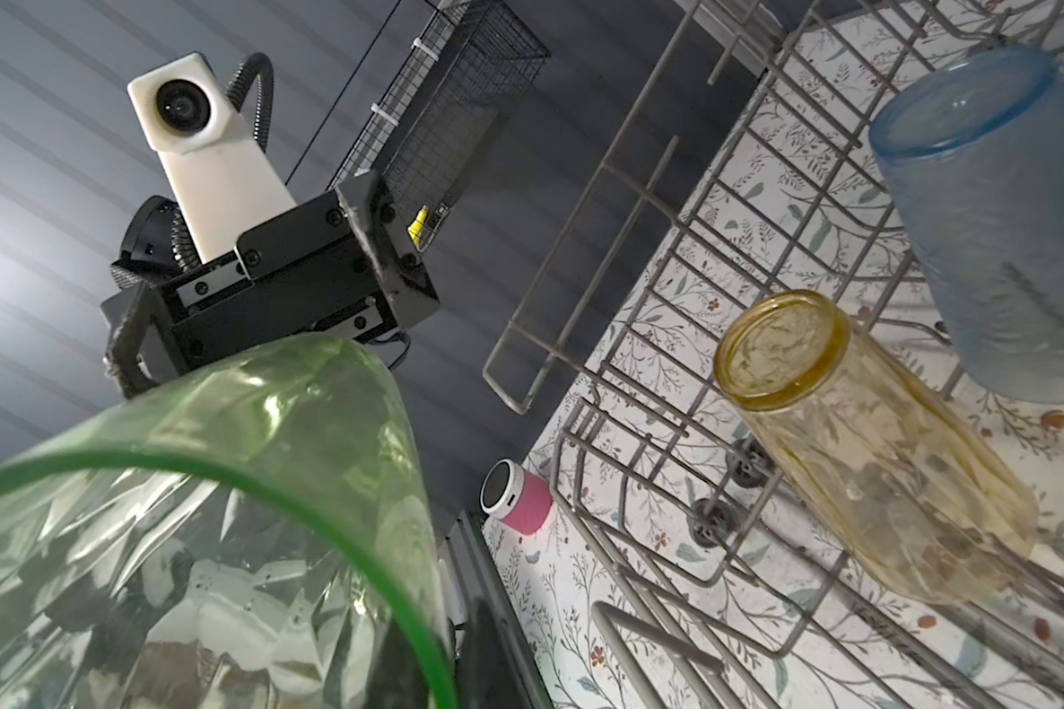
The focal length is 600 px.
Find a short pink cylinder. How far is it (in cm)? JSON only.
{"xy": [515, 493], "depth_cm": 66.6}
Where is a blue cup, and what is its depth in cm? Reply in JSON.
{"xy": [1029, 239], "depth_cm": 25.0}
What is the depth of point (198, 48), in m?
0.709
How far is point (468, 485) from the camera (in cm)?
85.8
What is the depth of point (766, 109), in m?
0.716
